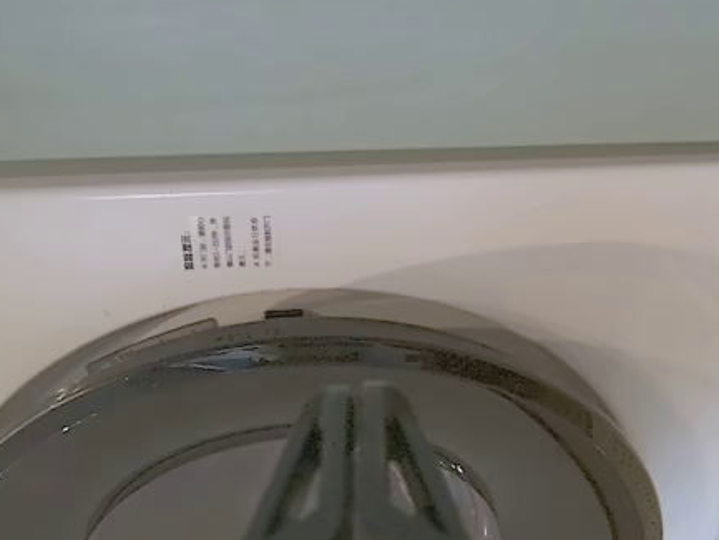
Prompt: Depth of the door at pixel [19, 525] from the viewer, in m? Answer in a sentence.
Response: The distance between the lens and the door at pixel [19, 525] is 0.451m.

Prompt: Tell me how far it is between pixel [601, 263] and the door at pixel [19, 525]. Report lengths in m. Answer in a sentence.
Response: The straight-line distance between pixel [601, 263] and the door at pixel [19, 525] is 0.352m.

Prompt: What is the depth value of pixel [447, 384], in m? Answer in a sentence.
Response: From the viewpoint of this photo, pixel [447, 384] is 0.417m away.

Prompt: quick check: pixel [198, 266] or pixel [535, 495] closer to cam? Answer in a sentence.
Response: Of pixel [198, 266] and pixel [535, 495], the one in front from the camera's view is pixel [198, 266].

Prompt: I want to know how far pixel [417, 190] is from the camera. Report lengths in m. Answer in a sentence.
Response: The scene depth at pixel [417, 190] is 0.397m.

Prompt: whats closer to the camera pixel [708, 414] or pixel [601, 263]
Answer in a sentence.
Response: Comparing pixel [708, 414] with pixel [601, 263], the nearer to the camera is pixel [601, 263].

Prompt: Report the depth value at pixel [276, 25]. Report lengths in m. Answer in a sentence.
Response: Looking through the camera, pixel [276, 25] is about 0.349m away.

